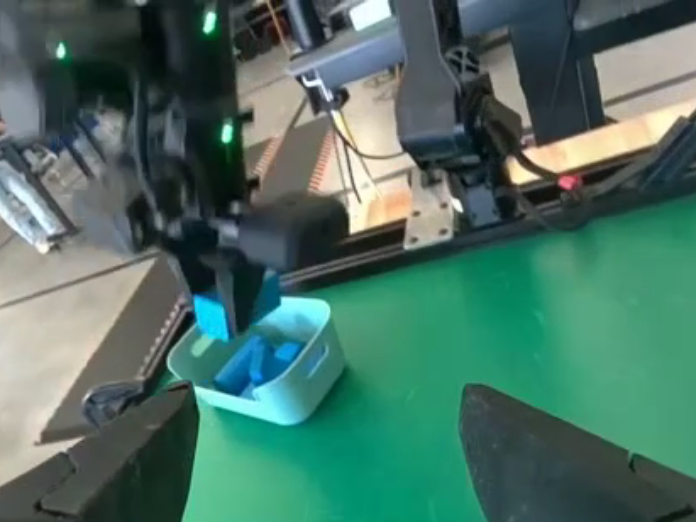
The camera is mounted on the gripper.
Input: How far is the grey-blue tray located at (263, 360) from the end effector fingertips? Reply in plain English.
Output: roughly 40.6 centimeters
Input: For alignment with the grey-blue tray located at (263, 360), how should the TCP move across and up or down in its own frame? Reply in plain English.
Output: Move 2.8 centimeters to the left and 16.5 centimeters down.
